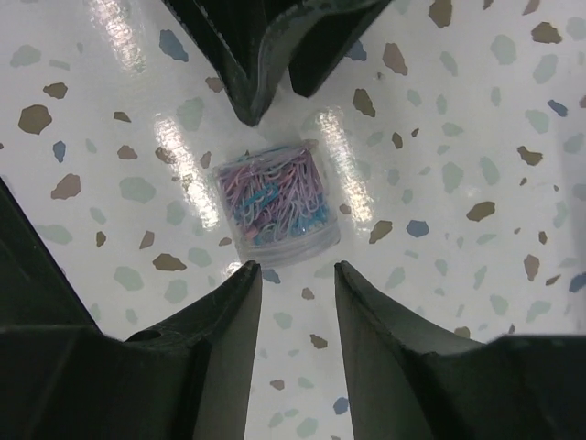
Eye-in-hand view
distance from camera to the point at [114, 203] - 8.6 inches
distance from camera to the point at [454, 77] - 8.7 inches
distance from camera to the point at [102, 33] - 7.7 inches
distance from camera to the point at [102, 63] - 7.8 inches
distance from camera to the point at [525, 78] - 8.8 inches
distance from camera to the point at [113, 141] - 8.3 inches
